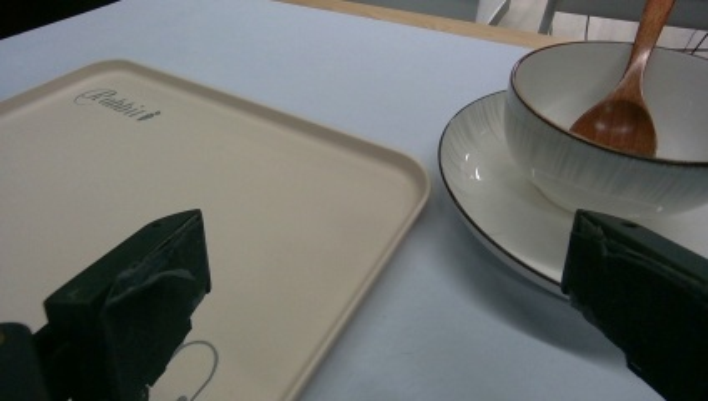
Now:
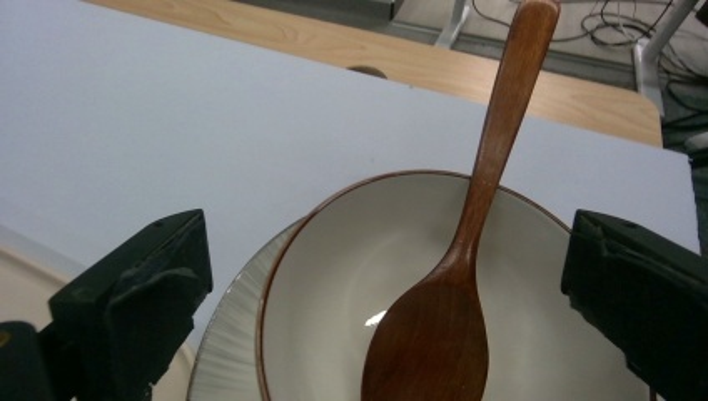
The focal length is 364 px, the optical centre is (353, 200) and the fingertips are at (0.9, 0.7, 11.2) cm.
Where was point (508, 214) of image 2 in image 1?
[664, 64]
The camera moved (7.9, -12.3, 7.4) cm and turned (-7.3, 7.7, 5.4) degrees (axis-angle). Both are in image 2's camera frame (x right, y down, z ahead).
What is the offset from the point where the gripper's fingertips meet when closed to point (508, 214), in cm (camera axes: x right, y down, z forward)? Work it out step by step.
Same point in image 1: (664, 64)
Lens distortion: small
Without the rotation = (664, 64) rotated by (7.3, -7.7, -5.4) degrees = (588, -1)
Disparity in y = -1 - 214 = -215 px
Pixels from centre = -1 - 200 = -201 px
Depth = (focal length × move down - pixels from centre × move ahead) / disparity = (364 × (-12.3) - (-201) × 7.4) / (-215) = (-4477.2 - (-1487.4)) / (-215) = -2989.8 / (-215) = 13.9 cm
Right of the camera = (x - centre x) × depth / focal length = (508 - 353) × 13.9 / 364 = 5.9 cm
Down from the camera = (y - centre y) × depth / focal length = (214 - 200) × 13.9 / 364 = 0.5 cm
Offset = (right, down, depth) - fingertips = (5.9, 0.5, 13.9) - (0.9, 0.7, 11.2) = (5.0, -0.2, 2.7) cm
Between the fingers? no
